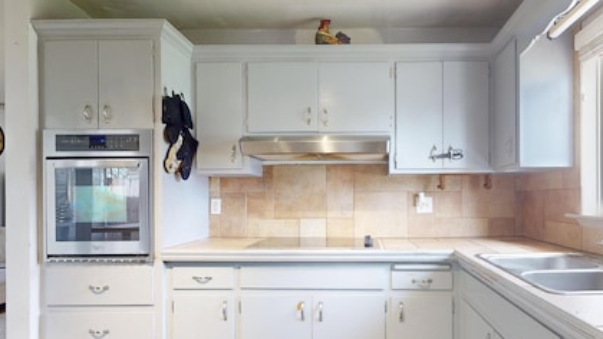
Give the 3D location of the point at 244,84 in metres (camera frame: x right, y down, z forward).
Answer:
(-0.34, -0.54, 2.71)

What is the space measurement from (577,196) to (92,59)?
110 inches

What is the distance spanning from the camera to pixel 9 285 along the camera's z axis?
240 centimetres

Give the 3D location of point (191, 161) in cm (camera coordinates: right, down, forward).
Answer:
(-66, -4, 265)

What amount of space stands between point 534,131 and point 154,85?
2127 millimetres

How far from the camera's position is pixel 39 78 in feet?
8.24

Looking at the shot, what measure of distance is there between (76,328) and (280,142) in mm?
1526

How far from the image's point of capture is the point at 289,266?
7.47ft

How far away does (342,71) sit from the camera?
2.62 metres

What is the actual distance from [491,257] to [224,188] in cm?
193

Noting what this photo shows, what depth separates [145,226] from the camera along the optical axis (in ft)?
7.76

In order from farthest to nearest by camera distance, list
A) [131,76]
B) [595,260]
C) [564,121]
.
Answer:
[131,76] → [564,121] → [595,260]

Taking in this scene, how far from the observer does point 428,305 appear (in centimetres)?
213

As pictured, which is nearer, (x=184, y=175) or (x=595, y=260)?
(x=595, y=260)

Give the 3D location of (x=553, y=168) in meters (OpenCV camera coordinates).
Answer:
(1.43, -0.01, 2.09)

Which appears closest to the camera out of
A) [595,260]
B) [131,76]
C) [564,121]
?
[595,260]

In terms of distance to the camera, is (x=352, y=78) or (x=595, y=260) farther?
(x=352, y=78)

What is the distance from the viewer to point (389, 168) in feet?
8.26

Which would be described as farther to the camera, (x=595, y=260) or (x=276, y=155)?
(x=276, y=155)

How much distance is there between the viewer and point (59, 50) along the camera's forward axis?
2505 millimetres

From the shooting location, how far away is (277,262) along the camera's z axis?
2284 mm

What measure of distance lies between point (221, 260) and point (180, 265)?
9.5 inches

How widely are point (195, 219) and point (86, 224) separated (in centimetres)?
63
